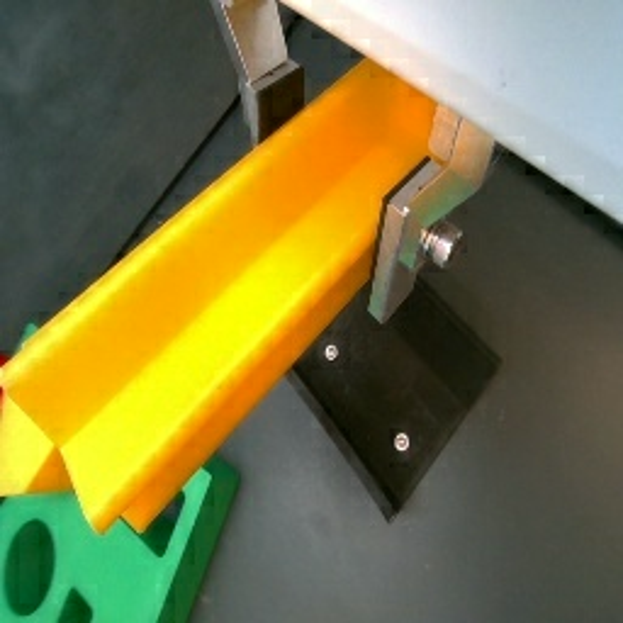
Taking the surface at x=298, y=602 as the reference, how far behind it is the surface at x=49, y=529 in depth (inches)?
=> 1.9 in
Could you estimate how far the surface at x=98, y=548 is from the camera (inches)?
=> 11.3 in
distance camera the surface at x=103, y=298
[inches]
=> 4.4 in
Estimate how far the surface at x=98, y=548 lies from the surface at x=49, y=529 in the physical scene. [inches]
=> 3.2 in
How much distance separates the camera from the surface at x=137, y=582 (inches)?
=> 10.8 in
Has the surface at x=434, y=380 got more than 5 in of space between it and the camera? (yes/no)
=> Yes
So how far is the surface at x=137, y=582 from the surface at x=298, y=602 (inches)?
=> 4.7 in
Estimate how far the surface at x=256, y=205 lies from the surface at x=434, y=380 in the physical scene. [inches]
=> 7.9 in
